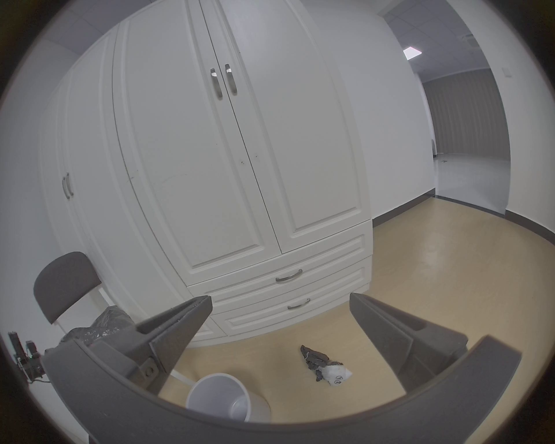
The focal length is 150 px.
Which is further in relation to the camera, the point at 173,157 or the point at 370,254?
the point at 370,254

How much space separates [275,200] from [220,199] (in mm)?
172

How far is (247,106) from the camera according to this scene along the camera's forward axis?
36.8 centimetres

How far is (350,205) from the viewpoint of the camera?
1.723 ft

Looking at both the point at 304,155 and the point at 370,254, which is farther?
the point at 370,254

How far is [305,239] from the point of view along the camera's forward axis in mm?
532

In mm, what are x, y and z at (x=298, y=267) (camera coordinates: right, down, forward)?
(82, 171, 560)

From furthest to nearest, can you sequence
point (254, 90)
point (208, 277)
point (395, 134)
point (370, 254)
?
point (395, 134)
point (370, 254)
point (208, 277)
point (254, 90)

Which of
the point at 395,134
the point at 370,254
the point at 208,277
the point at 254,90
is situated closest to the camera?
the point at 254,90

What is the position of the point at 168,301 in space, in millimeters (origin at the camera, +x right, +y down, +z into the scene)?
(-475, 340, 513)

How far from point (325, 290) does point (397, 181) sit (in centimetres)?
128.5

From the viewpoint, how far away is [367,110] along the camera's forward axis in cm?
92.3

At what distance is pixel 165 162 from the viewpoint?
370 mm

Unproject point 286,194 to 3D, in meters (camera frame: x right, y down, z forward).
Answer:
(0.030, -0.089, 0.472)

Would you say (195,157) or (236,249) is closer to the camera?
(195,157)

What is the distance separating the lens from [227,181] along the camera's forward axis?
0.43 meters

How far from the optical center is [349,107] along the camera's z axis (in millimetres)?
411

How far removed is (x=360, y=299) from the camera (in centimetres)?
8.0

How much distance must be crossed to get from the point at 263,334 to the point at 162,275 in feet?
1.88

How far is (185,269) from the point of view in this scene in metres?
0.48

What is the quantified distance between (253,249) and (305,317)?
1.594ft

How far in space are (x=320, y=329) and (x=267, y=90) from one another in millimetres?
983

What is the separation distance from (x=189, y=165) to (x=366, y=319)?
502 millimetres
